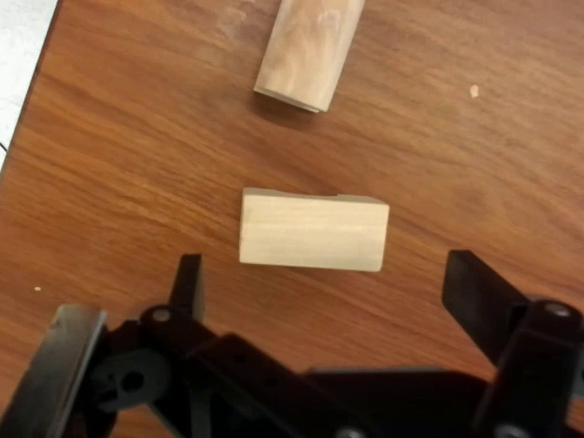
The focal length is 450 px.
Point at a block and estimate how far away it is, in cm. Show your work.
Location: (308, 232)
Edge pixels: (240, 225), (385, 235)
Size in pixels = sqrt((385 - 240)**2 + (235 - 225)**2) = 145 px
Actual size ~ 5.9 cm
Distance = focal length * actual size / size in pixels = 450 * 5.9 / 145 = 18.3 cm
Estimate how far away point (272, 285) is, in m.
0.221
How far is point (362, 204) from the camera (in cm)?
17.9
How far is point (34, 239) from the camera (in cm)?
21.6
